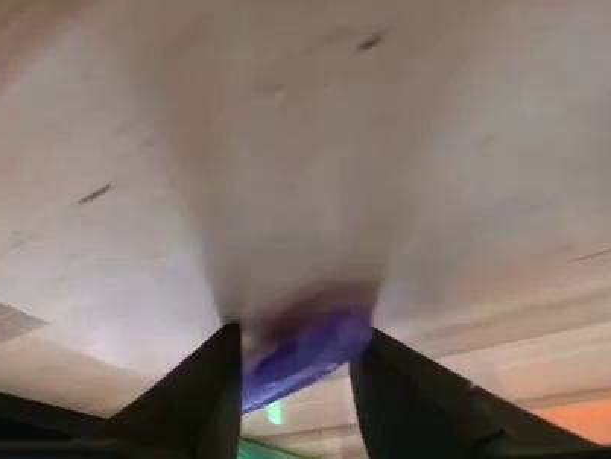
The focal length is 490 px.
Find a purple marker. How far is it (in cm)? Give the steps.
Pixel: (330, 342)
Edges: (291, 338), (315, 378)
Span in pixels = √((315 - 291)² + (378 - 338)²) = 47 px
Physical span ≈ 1.0 cm
Depth = focal length · physical span / span in pixels = 490 · 1.0 / 47 = 10.4 cm
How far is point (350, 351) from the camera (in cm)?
10.0
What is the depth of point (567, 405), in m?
0.164
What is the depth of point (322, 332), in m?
0.102
